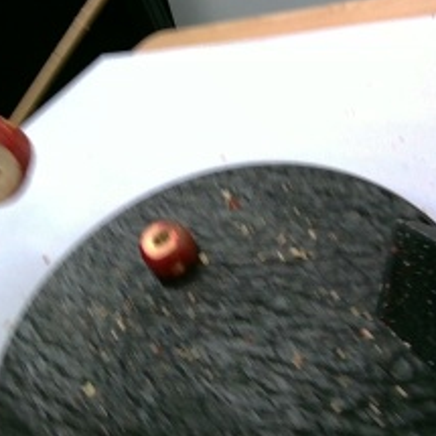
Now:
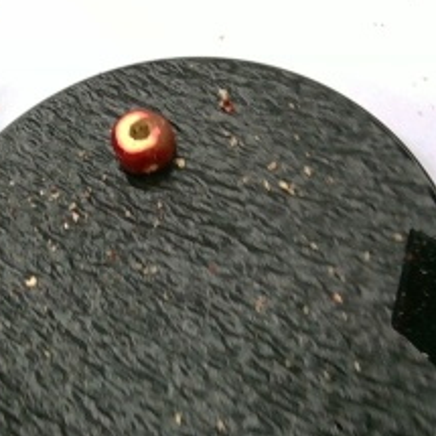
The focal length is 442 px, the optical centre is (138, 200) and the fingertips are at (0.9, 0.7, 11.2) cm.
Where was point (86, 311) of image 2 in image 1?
[140, 405]
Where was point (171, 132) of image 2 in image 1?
[189, 235]
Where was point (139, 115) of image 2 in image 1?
[158, 227]
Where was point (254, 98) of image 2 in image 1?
[253, 190]
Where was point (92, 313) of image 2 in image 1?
[146, 406]
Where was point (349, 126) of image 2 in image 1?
[337, 189]
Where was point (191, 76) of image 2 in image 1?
[198, 188]
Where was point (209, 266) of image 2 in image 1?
[244, 337]
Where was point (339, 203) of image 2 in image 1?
[347, 253]
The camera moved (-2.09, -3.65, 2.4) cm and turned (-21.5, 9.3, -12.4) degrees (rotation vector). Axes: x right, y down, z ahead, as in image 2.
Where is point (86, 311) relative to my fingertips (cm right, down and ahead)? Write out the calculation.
Match in image 1: (140, 405)
Lens distortion: small
Without the rotation = (140, 405) rotated by (21.5, -9.3, 12.4) degrees = (47, 217)
Disparity in y = 217 - 311 = -94 px
Pixels from centre = 217 - 200 = 17 px
Depth = (focal length * move down - pixels from centre * move ahead) / disparity = (442 * (-3.65) - 17 * 2.4) / (-94) = (-1613.3 - 40.8) / (-94) = -1654.1 / (-94) = 17.6 cm
Right of the camera = (x - centre x) * depth / focal length = (86 - 138) * 17.6 / 442 = -2.1 cm
Down from the camera = (y - centre y) * depth / focal length = (311 - 200) * 17.6 / 442 = 4.4 cm
From the fingertips = (right, down, depth) - fingertips = (-2.1, 4.4, 17.6) - (0.9, 0.7, 11.2) = (-3.0, 3.7, 6.4) cm
Between the fingers? no
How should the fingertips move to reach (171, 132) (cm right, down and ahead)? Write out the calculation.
Match in image 1: (189, 235)
Lens distortion: small
Without the rotation = (189, 235) rotated by (21.5, -9.3, 12.4) degrees = (127, 69)
Disparity in y = 69 - 132 = -63 px
Pixels from centre = 69 - 200 = -131 px
Depth = (focal length * move down - pixels from centre * move ahead) / disparity = (442 * (-3.65) - (-131) * 2.4) / (-63) = (-1613.3 - (-314.4)) / (-63) = -1298.9 / (-63) = 20.6 cm
Right of the camera = (x - centre x) * depth / focal length = (171 - 138) * 20.6 / 442 = 1.5 cm
Down from the camera = (y - centre y) * depth / focal length = (132 - 200) * 20.6 / 442 = -3.2 cm
From the fingertips = (right, down, depth) - fingertips = (1.5, -3.2, 20.6) - (0.9, 0.7, 11.2) = (0.6, -3.9, 9.4) cm
Between the fingers? no
